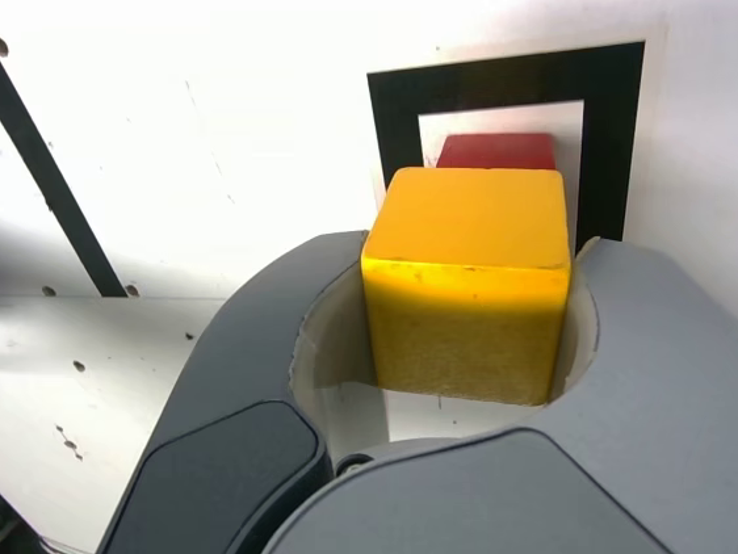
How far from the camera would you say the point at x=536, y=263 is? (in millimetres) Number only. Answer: 94
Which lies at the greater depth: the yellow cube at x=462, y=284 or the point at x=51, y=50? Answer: point at x=51, y=50
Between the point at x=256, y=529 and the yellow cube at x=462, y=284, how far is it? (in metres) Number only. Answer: 0.056
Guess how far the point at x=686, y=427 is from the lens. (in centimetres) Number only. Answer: 6.1
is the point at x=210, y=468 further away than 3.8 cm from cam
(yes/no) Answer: yes
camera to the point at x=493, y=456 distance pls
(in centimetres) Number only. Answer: 6.0
